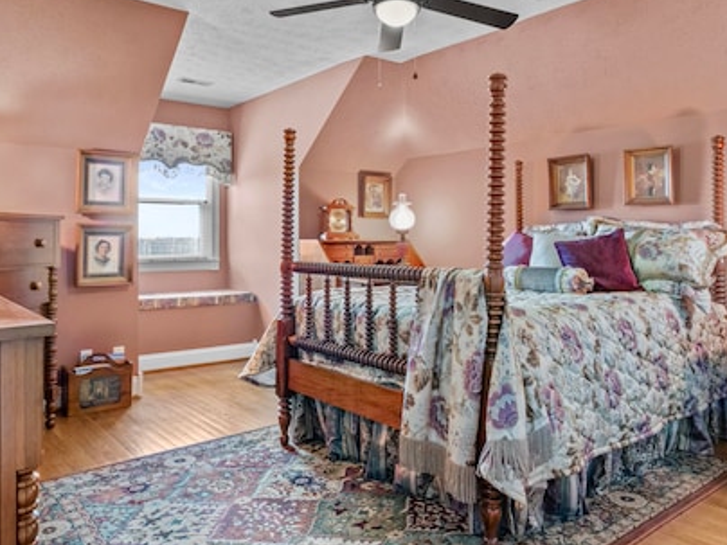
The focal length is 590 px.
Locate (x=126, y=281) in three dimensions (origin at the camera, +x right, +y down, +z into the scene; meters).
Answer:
(-1.73, 0.07, 4.36)

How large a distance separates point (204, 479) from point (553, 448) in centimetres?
163

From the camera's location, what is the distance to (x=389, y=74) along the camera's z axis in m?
4.94

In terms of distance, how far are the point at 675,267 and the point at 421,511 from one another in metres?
1.85

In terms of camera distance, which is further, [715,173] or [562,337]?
[715,173]

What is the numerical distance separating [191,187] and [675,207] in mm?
4280

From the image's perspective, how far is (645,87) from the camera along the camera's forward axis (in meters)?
3.65

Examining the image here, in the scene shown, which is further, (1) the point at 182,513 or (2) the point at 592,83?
(2) the point at 592,83

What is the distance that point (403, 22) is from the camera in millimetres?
2876

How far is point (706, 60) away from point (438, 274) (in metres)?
2.25

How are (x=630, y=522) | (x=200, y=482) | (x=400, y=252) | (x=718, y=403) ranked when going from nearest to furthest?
(x=630, y=522)
(x=200, y=482)
(x=718, y=403)
(x=400, y=252)

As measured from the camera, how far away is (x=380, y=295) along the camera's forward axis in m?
3.01

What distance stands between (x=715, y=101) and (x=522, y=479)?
270cm

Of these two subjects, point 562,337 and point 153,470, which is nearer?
point 562,337

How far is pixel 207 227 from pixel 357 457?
3594 millimetres

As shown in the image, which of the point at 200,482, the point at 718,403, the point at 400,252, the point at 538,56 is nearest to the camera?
the point at 200,482

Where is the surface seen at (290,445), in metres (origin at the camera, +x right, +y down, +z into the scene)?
(-0.40, 0.95, 3.25)

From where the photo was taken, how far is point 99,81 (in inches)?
152

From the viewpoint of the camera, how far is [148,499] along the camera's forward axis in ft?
8.59

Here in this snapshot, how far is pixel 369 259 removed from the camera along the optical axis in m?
5.37

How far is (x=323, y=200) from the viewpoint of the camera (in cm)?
536

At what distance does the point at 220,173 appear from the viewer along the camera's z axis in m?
5.83

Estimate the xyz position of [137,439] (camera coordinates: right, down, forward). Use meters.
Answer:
(-1.30, 0.96, 3.43)
